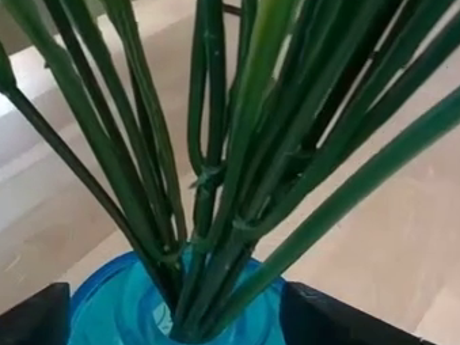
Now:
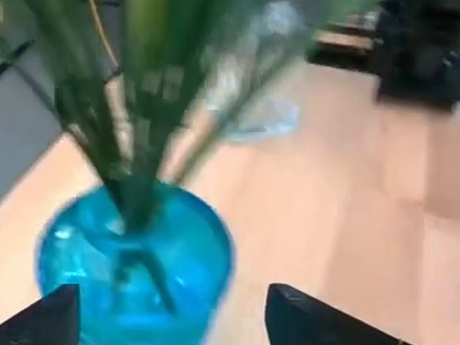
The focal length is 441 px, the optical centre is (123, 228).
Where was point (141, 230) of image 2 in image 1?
moved
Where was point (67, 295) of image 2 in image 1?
on the gripper
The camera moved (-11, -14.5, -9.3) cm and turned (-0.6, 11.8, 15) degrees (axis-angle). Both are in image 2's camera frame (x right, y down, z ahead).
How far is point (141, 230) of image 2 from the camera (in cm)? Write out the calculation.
Match in image 1: it moved, so can't triangulate
Depth ≈ 14.2 cm
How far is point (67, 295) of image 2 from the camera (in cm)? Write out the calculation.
Match in image 1: it moves with the camera, so can't triangulate
Depth ≈ 9.6 cm
